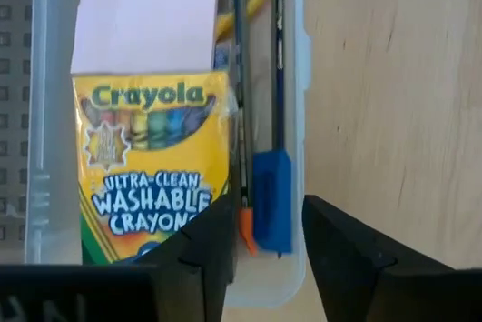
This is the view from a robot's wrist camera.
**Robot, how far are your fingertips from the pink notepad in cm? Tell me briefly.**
approx 11.6 centimeters

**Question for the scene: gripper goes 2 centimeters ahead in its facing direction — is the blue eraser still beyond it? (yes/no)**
Yes

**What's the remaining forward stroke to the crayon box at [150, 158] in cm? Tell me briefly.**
I'd say 2.9 centimeters.

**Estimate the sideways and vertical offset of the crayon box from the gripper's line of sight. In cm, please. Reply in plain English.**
5.1 centimeters to the left and 1.1 centimeters up to line up with the crayon box.

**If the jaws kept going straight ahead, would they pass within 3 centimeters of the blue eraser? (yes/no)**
Yes

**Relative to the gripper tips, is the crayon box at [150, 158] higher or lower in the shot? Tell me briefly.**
The crayon box at [150, 158] is higher in the shot.

